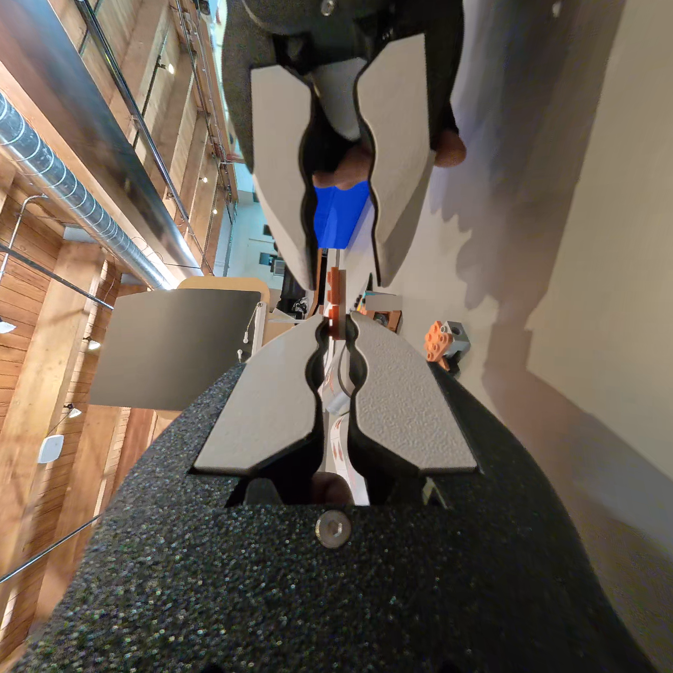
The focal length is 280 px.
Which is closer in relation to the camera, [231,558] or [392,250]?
[231,558]

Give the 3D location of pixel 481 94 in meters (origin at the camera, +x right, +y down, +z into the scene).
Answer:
(0.091, -0.151, 0.176)

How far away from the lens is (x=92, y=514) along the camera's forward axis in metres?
3.71

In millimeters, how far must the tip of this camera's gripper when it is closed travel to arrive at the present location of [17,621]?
5659

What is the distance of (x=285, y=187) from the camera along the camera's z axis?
12.2 cm

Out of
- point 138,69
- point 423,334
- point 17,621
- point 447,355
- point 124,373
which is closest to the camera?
point 447,355

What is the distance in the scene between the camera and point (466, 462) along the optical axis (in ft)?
0.21

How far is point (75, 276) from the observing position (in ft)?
10.38

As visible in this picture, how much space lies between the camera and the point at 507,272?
0.14 metres

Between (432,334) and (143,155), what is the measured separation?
589.7 cm

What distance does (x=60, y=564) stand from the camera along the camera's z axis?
138.67 inches

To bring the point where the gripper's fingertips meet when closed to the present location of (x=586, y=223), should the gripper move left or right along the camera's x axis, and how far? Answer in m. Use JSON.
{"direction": "right", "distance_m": 0.093}

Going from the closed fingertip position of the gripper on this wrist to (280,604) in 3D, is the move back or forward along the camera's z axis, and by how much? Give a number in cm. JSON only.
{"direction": "back", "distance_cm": 10.2}

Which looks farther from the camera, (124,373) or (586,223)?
(124,373)

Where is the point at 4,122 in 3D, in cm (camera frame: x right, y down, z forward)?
(-193.6, -124.4, 164.4)

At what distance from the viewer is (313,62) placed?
0.412 feet

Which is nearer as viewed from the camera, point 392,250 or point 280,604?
point 280,604

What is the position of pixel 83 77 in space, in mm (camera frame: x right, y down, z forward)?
(-1682, -1727, 1881)

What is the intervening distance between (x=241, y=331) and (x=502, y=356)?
23.59 inches

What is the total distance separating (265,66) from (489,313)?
0.15 meters

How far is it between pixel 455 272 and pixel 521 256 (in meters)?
0.05

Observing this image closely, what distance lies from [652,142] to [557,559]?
12.1 centimetres

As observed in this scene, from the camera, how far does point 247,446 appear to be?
68 millimetres

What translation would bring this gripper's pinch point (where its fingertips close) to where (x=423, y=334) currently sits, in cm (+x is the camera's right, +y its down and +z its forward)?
(6.7, 0.8, 7.1)

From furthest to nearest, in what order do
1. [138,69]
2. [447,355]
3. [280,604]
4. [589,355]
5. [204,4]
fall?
[204,4] > [138,69] > [447,355] > [589,355] > [280,604]

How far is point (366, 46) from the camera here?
4.51 inches
